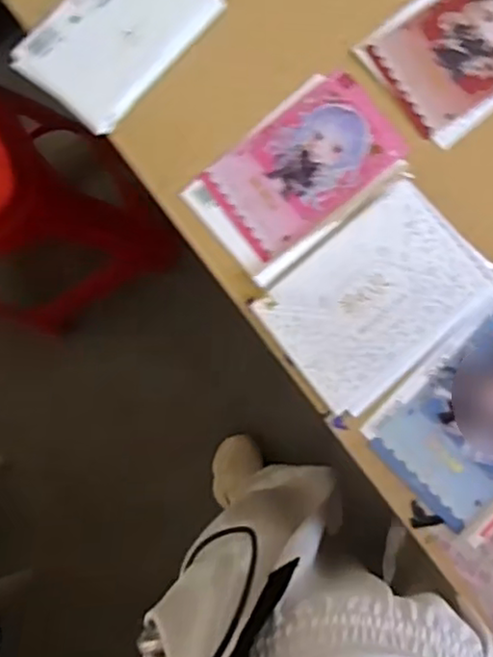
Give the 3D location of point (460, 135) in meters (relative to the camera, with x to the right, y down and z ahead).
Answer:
(0.198, -0.178, 0.571)

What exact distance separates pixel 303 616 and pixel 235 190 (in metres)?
0.37

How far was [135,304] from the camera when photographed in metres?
1.52

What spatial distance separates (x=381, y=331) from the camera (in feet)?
1.86

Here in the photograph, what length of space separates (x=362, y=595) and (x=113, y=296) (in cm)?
111.7

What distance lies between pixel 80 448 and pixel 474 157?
1.17 metres

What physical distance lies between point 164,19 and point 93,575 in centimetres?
120.7

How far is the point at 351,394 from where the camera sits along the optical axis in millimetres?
578

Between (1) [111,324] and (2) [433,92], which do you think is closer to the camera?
(2) [433,92]

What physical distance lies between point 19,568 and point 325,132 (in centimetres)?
118.2

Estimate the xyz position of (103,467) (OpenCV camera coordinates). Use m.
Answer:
(-0.291, 0.298, 1.544)

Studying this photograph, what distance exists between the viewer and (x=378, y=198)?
1.872ft

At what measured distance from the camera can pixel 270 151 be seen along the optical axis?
62.2 cm

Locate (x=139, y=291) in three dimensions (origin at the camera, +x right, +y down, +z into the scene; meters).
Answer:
(-0.218, -0.085, 1.520)

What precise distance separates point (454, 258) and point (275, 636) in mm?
326

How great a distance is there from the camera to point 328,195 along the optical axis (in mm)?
603

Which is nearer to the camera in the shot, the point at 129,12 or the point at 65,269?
the point at 129,12

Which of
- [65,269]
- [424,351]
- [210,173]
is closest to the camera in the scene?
[424,351]

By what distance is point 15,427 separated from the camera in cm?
144.4

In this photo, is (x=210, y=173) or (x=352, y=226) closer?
(x=352, y=226)

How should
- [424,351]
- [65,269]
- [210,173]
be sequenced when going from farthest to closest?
[65,269], [210,173], [424,351]

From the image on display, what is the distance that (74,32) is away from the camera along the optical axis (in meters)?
0.69

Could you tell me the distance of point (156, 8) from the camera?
26.21 inches
